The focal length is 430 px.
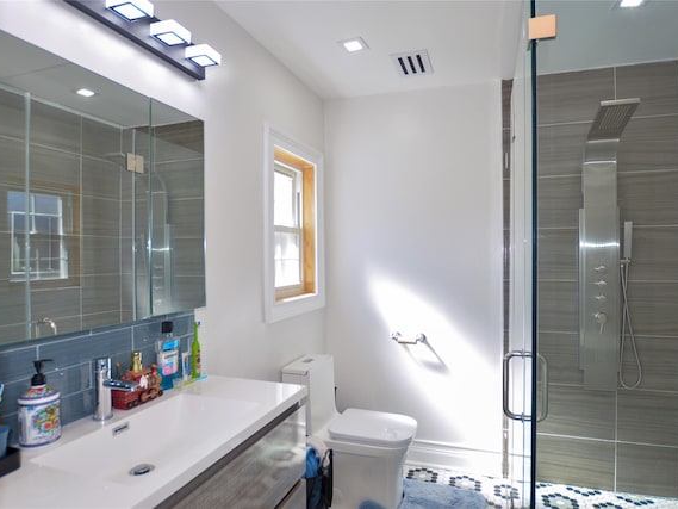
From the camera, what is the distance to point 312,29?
2.08 metres

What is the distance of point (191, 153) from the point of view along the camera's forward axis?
5.55 ft

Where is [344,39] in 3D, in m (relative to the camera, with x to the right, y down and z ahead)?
(0.03, -1.10, 2.18)

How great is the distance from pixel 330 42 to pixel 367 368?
2037 mm

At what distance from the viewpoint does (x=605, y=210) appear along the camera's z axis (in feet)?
6.89

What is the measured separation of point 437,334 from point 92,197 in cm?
213

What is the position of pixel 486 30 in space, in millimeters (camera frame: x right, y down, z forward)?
(729, -1104, 2079)

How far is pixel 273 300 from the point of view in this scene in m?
2.28

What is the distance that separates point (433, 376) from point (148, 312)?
192 cm

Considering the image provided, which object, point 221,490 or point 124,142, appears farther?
point 124,142

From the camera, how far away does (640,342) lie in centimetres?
211

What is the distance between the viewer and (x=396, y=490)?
2200 millimetres

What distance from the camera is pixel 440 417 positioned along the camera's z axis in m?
2.77

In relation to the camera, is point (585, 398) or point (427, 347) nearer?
point (585, 398)

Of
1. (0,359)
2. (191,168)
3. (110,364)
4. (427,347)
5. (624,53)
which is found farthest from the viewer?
(427,347)

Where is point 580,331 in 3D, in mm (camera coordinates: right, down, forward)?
(1211, 388, 2099)

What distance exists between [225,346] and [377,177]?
5.14 feet

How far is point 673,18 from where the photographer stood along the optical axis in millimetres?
1813

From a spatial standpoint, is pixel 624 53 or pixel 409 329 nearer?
pixel 624 53

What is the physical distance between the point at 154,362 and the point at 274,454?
0.54 metres

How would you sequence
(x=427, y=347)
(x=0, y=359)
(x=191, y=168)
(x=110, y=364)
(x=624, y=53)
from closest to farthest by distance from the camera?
(x=0, y=359) < (x=110, y=364) < (x=191, y=168) < (x=624, y=53) < (x=427, y=347)

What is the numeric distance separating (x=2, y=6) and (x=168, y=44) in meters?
0.52

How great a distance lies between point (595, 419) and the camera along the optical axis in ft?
7.18
